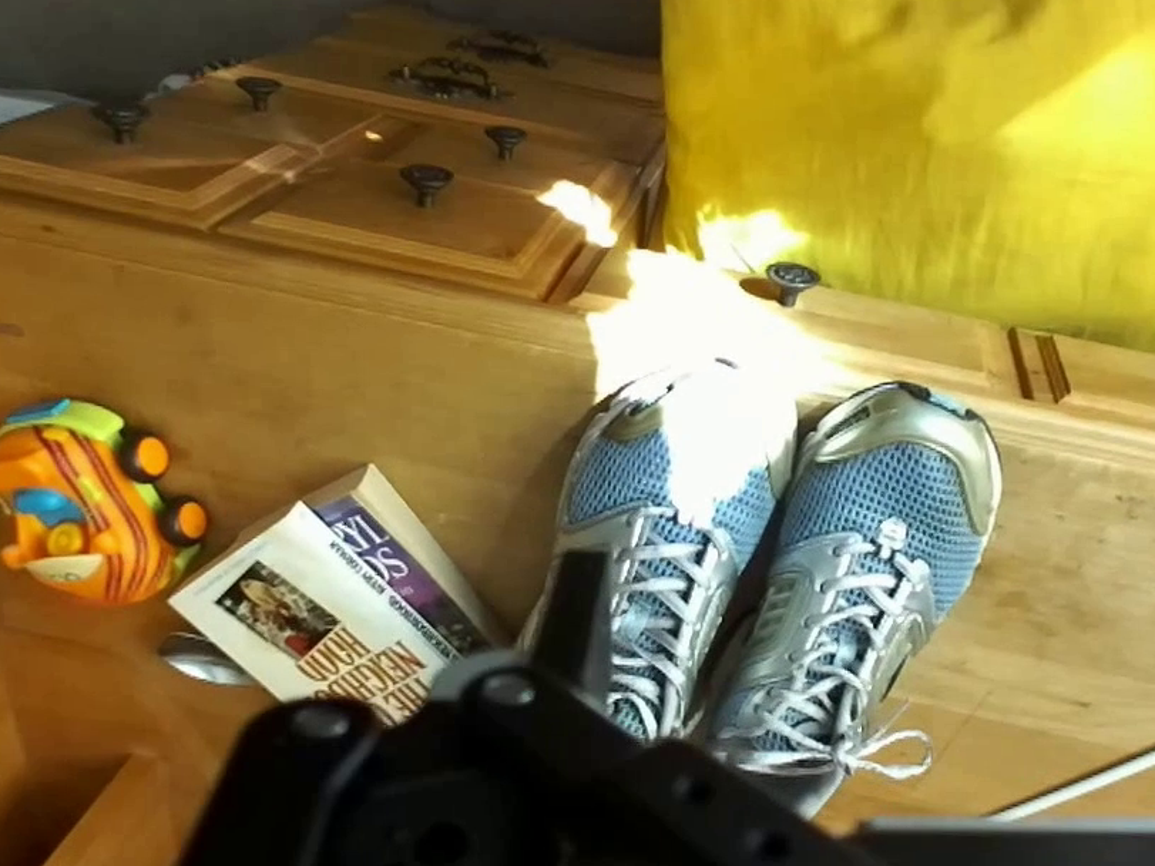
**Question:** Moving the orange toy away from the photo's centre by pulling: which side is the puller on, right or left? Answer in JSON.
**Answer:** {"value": "left"}

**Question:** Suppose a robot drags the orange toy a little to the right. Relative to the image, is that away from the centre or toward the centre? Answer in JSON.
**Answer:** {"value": "toward the centre"}

